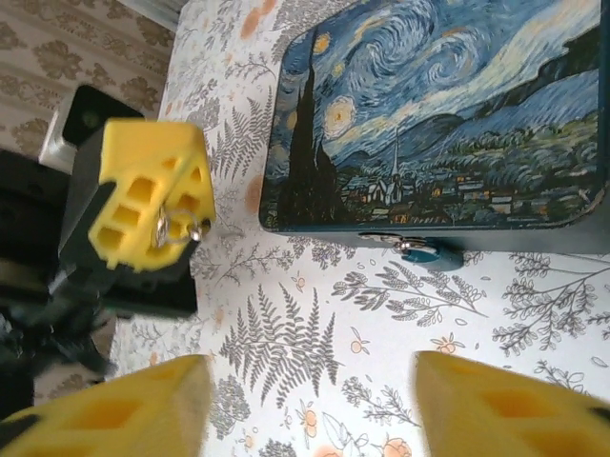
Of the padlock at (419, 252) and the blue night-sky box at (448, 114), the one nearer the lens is the blue night-sky box.
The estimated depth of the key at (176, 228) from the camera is 16.2 centimetres.
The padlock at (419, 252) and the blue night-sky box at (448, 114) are 7.5 centimetres apart.
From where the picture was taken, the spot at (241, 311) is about 35.5 centimetres away.
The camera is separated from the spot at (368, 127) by 17.8 centimetres.
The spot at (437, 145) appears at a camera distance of 14.8 centimetres.
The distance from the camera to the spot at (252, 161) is 39.5 centimetres.
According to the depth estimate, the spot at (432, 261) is 19.4 centimetres from the camera.
